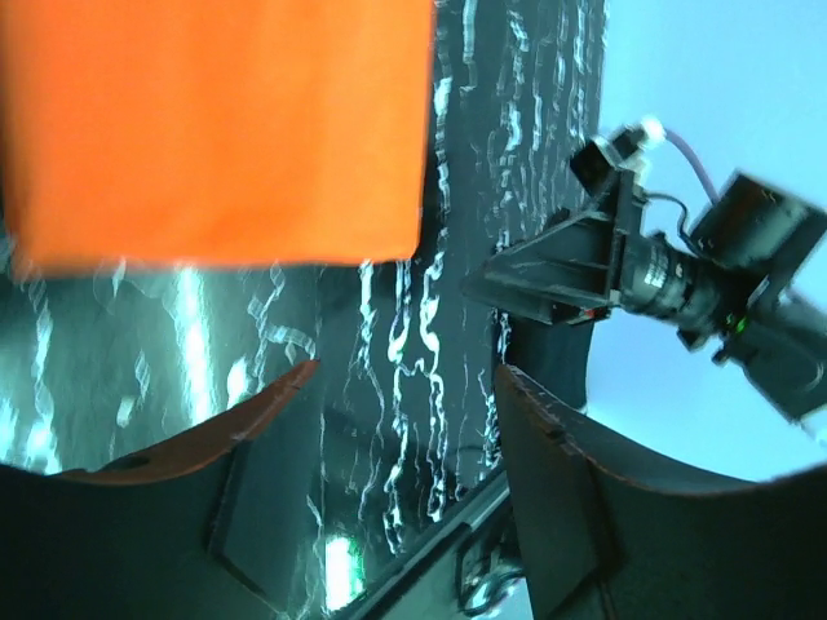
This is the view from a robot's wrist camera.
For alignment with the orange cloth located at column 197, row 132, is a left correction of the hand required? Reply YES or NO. YES
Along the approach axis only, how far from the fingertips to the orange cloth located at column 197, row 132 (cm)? 10.4
